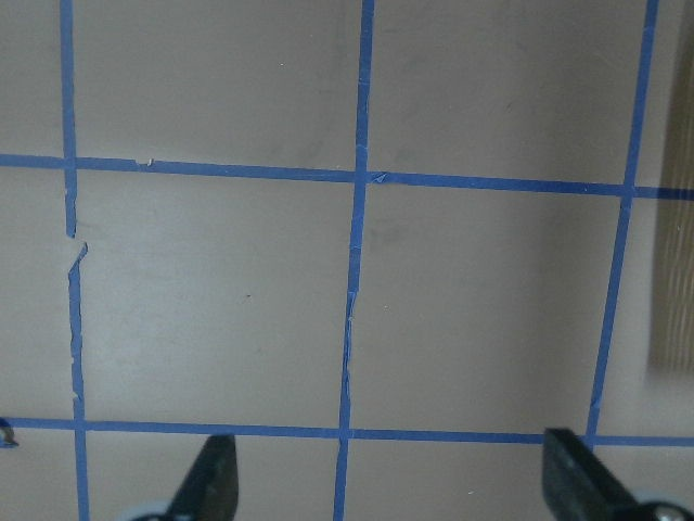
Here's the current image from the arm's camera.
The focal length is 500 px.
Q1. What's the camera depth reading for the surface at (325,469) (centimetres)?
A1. 48.3 centimetres.

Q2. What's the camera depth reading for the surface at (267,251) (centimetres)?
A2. 44.2 centimetres.

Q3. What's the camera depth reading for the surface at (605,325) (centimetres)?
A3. 46.7 centimetres.

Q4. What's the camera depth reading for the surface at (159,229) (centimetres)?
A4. 43.5 centimetres.

